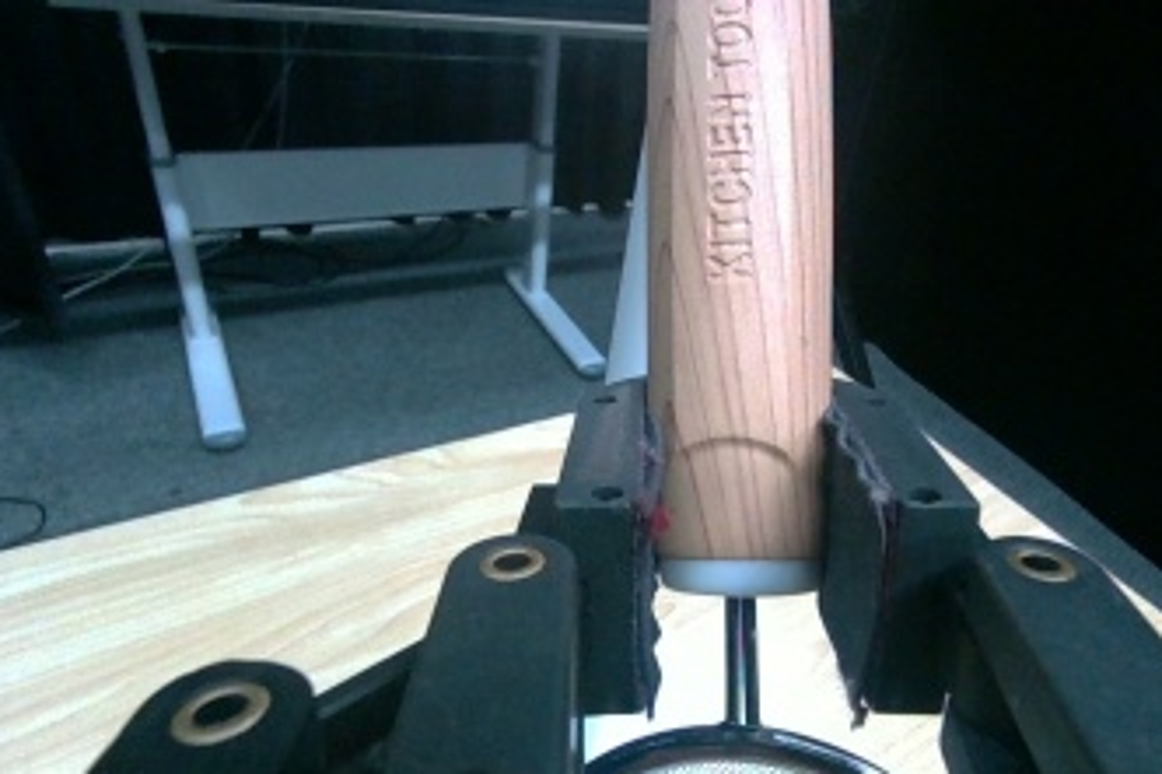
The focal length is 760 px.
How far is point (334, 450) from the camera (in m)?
1.313
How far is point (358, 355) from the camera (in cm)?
154.3
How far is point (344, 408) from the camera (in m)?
1.402
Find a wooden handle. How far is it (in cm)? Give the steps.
Location: (740, 54)
Endpoints: (652, 297), (827, 297)
Size in the image = 827 - 652 = 175 px
True size ≈ 2.3 cm
Distance from the camera = focal length × true size / size in the image = 760 × 2.3 / 175 = 10.0 cm
